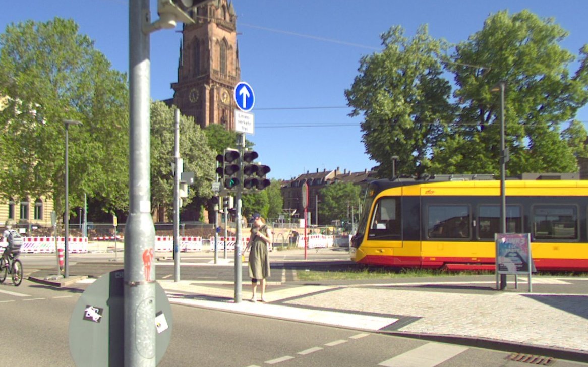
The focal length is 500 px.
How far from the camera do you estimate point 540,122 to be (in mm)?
44191

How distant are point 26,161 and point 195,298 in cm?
3767

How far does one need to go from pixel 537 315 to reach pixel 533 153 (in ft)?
144

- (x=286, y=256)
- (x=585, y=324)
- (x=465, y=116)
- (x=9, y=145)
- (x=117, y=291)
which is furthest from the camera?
(x=465, y=116)

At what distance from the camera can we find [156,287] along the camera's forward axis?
42.4ft

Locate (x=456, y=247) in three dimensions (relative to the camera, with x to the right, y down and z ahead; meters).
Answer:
(5.58, 2.19, 18.31)

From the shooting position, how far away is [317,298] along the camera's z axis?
1108 cm

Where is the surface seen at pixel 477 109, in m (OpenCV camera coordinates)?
(17.28, -6.81, 51.64)

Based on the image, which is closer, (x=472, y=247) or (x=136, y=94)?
(x=136, y=94)

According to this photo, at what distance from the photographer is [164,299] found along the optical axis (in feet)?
36.2

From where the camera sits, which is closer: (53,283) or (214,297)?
(214,297)

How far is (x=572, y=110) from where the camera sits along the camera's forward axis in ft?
157

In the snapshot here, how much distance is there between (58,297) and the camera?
11.0 metres

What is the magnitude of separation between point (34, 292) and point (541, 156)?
42643mm

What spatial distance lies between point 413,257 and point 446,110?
119ft

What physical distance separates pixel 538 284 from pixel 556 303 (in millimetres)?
3227

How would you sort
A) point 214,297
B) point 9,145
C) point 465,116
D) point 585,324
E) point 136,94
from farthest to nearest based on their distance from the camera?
1. point 465,116
2. point 9,145
3. point 214,297
4. point 585,324
5. point 136,94

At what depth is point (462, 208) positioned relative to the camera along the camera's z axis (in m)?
20.9

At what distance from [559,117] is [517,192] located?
3061 centimetres

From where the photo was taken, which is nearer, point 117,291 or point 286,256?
point 117,291

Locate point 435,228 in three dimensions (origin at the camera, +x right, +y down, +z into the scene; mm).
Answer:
(4950, 1579, 18685)

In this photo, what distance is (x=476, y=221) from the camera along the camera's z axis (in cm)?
1838

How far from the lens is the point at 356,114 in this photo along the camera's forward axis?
5237 centimetres
